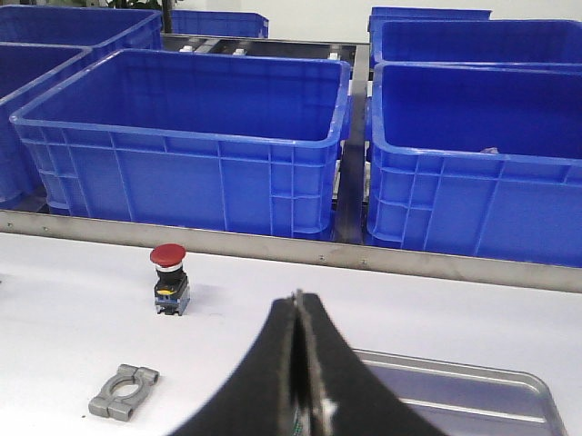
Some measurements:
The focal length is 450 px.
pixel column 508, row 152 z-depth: 0.792 m.
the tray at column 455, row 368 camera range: 0.443 m.
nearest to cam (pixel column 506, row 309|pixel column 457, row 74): Pixel column 506, row 309.
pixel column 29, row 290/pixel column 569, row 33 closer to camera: Pixel column 29, row 290.
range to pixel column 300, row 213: 0.590 m.
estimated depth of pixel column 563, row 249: 0.551 m.
